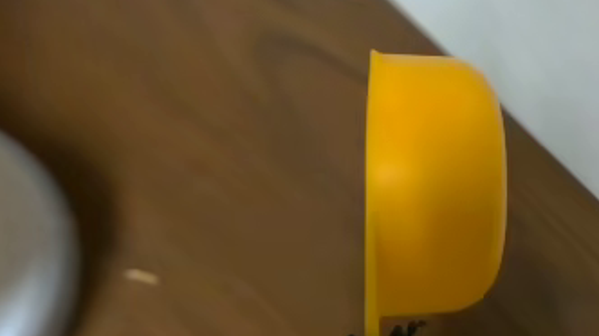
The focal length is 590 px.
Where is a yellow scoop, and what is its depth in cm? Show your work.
Position in the image: (433, 143)
Edge pixels: (367, 215), (504, 218)
Size in pixels = sqrt((504 - 367)^2 + (218 - 215)^2) = 137 px
Real size ≈ 2.5 cm
Distance from the camera = focal length * real size / size in pixels = 590 * 2.5 / 137 = 10.8 cm
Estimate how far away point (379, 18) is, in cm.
41.2
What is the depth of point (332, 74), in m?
0.377
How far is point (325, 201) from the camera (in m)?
0.339
